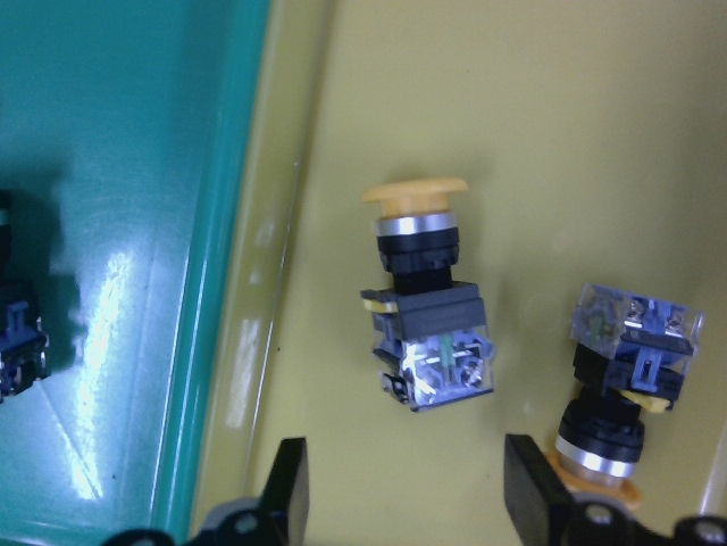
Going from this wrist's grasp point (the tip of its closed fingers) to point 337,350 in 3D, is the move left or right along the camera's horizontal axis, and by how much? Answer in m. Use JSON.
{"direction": "left", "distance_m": 0.024}

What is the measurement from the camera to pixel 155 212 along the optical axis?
0.656 ft

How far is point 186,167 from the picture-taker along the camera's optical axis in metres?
0.198

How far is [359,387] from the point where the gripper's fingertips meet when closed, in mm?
58

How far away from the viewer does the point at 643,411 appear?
219mm

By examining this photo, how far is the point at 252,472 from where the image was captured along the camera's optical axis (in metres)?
0.216

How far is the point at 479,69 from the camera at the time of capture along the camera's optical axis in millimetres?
200

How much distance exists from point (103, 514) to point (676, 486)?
0.239 m

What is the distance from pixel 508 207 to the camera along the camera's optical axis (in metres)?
0.207

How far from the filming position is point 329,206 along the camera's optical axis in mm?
205

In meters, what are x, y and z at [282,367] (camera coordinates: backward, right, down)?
(-0.212, -0.036, 0.040)

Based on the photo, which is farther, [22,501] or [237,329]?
[22,501]

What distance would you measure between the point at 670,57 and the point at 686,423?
0.149m

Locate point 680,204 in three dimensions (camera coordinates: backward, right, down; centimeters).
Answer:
(-20.9, 12.4, -2.6)

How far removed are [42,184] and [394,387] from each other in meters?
0.153

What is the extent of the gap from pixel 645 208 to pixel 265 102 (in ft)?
0.497

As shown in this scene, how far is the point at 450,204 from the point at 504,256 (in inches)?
1.19

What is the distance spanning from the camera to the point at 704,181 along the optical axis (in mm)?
208

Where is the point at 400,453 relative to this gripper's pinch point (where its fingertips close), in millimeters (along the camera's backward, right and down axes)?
(-58, 2, 16)

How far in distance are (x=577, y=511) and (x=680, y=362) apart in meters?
0.101

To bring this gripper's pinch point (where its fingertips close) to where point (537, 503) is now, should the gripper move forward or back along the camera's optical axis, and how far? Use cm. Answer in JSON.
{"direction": "back", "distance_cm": 4.3}

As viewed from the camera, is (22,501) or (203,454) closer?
(203,454)

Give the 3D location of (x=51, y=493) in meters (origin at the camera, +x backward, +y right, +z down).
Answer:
(-0.210, -0.128, 0.090)

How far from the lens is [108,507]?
211 millimetres
